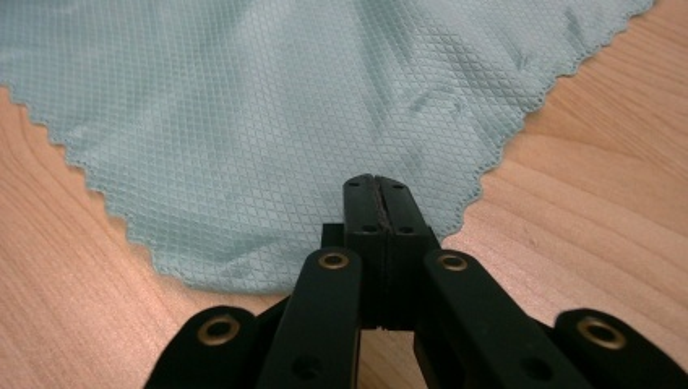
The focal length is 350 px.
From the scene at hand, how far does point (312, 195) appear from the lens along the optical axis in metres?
0.118

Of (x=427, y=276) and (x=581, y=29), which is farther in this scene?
(x=581, y=29)

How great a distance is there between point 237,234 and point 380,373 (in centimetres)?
5.9

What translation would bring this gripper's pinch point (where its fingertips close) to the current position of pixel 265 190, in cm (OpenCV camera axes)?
(-3.5, -0.8, 0.6)

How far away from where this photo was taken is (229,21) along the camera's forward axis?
147 millimetres

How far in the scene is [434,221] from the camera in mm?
115

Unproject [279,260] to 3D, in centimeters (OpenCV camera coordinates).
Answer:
(-2.0, 2.0, 10.9)

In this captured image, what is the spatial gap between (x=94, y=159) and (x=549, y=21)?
191mm

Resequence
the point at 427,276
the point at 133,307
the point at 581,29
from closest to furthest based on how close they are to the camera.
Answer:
the point at 427,276
the point at 133,307
the point at 581,29

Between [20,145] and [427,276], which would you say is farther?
[20,145]

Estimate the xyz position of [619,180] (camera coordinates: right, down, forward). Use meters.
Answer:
(0.097, -0.005, 0.123)

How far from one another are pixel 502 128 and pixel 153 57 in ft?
0.453

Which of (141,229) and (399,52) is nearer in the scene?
(141,229)

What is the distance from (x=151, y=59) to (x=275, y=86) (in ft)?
0.171

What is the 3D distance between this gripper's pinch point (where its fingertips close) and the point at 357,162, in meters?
0.021

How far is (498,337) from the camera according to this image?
5.2cm

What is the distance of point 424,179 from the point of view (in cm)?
12.1

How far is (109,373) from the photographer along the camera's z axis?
0.095 metres

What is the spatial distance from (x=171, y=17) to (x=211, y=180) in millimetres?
82

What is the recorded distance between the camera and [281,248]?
110 mm

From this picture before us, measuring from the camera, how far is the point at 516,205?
11.8 centimetres

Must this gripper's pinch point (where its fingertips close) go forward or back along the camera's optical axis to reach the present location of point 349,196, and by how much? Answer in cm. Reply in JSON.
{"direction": "back", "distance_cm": 2.1}

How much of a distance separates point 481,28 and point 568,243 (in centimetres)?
9.7

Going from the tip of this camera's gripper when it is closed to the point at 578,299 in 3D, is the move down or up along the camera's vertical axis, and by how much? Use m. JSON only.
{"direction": "down", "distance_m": 0.025}

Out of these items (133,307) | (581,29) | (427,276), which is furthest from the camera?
(581,29)

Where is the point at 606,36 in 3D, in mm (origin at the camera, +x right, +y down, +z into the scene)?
(114, -68, 152)

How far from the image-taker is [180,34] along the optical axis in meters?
0.145
